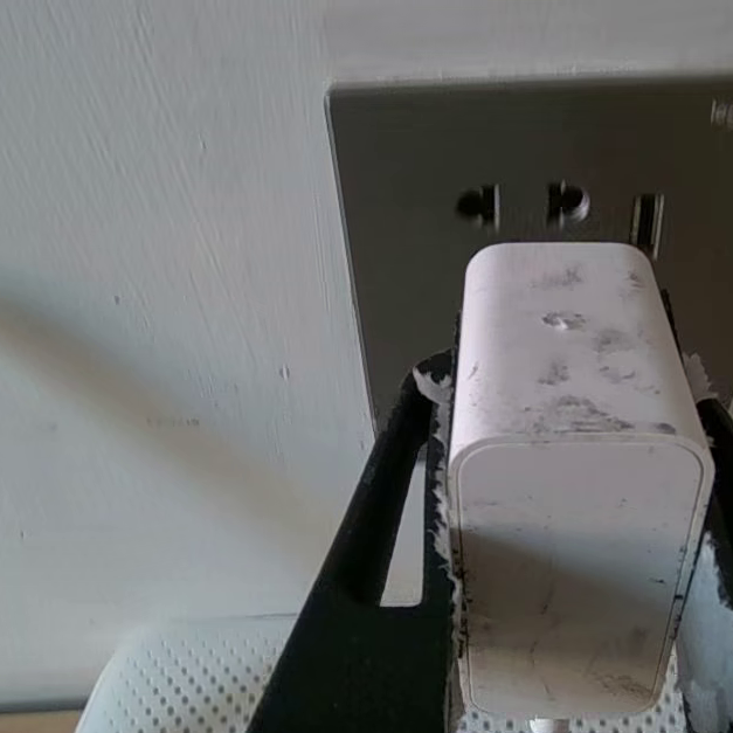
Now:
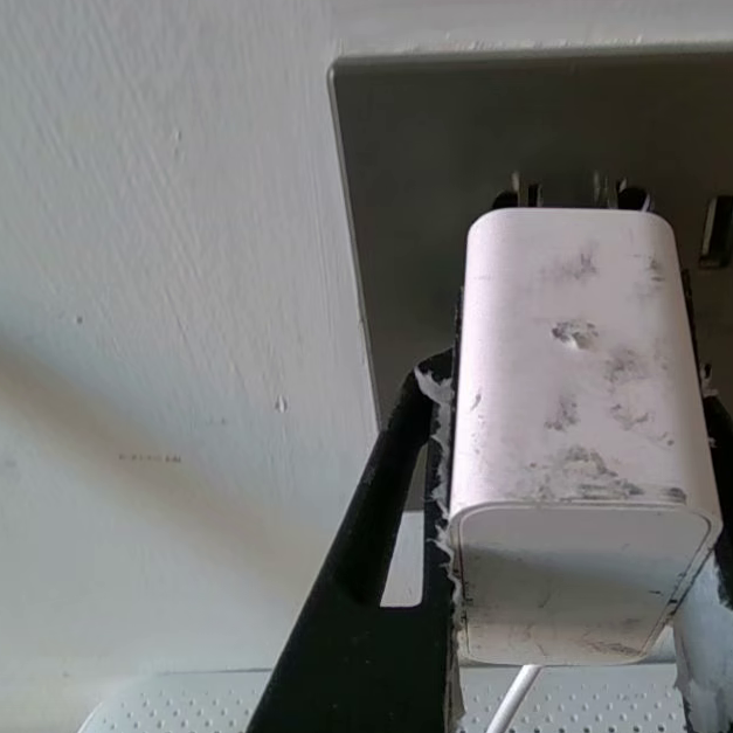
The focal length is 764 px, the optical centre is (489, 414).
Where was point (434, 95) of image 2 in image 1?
[410, 116]
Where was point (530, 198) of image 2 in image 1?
[489, 198]
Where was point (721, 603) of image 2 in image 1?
on the gripper
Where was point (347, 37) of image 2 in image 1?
[340, 68]
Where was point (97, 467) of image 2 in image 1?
[127, 429]
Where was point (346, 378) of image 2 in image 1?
[340, 350]
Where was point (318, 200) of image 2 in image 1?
[317, 200]
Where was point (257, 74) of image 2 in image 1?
[268, 99]
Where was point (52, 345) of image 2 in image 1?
[92, 322]
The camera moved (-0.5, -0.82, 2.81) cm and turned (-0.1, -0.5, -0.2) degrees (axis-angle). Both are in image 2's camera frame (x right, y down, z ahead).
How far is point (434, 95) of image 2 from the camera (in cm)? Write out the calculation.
Same point in image 1: (410, 116)
Lens distortion: small
Corrected for the turn = (410, 116) rotated by (0.1, 0.5, 0.2) degrees = (418, 114)
Shift in y = 114 - 95 = 19 px
Pixels from centre = 114 - 414 = -300 px
Depth = (focal length * move down - pixels from centre * move ahead) / shift = (764 * (-0.82) - (-300) * 2.81) / 19 = (-626.48 - (-843)) / 19 = 216.52 / 19 = 11.4 cm
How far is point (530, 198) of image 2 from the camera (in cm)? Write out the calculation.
Same point in image 1: (489, 198)
Lens distortion: small
Corrected for the turn = (489, 198) rotated by (0.1, 0.5, 0.2) degrees = (496, 197)
Shift in x = 496 - 530 = -34 px
Pixels from centre = 496 - 489 = 7 px
Depth = (focal length * move right - pixels from centre * move ahead) / shift = (764 * (-0.5) - 7 * 2.81) / (-34) = (-382 - 19.67) / (-34) = -401.67 / (-34) = 11.8 cm
